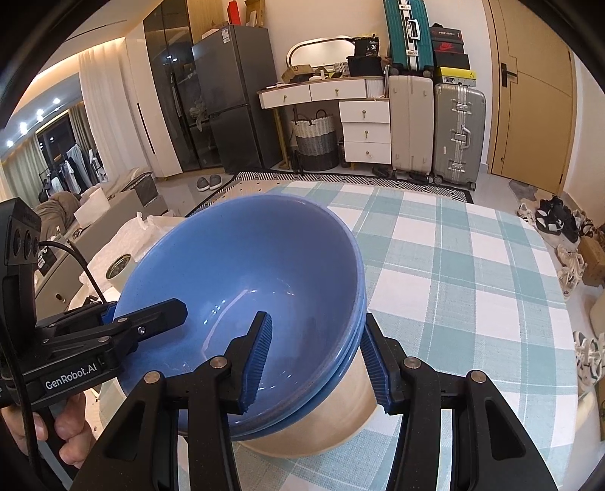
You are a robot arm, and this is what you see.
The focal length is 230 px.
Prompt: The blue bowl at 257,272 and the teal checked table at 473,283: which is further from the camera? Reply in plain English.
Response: Depth comparison of the blue bowl at 257,272 and the teal checked table at 473,283: the farther is the teal checked table.

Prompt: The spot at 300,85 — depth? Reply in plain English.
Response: The spot at 300,85 lies at roughly 141.7 cm from the camera.

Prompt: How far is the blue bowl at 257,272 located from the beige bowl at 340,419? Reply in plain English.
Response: The straight-line distance between the blue bowl at 257,272 and the beige bowl at 340,419 is 17.8 cm.

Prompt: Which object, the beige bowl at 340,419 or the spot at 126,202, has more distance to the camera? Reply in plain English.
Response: Comparing how far the beige bowl at 340,419 and the spot at 126,202 are from the camera, the farther is the spot at 126,202.

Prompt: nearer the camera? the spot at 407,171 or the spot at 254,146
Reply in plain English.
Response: Between the spot at 407,171 and the spot at 254,146, the one closer to the camera is the spot at 407,171.

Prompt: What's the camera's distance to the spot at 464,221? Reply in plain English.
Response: From where the picture was taken, the spot at 464,221 is about 43.3 cm away.

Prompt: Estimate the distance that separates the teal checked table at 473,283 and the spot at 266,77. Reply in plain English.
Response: From the teal checked table at 473,283 to the spot at 266,77 it is 236.9 cm.

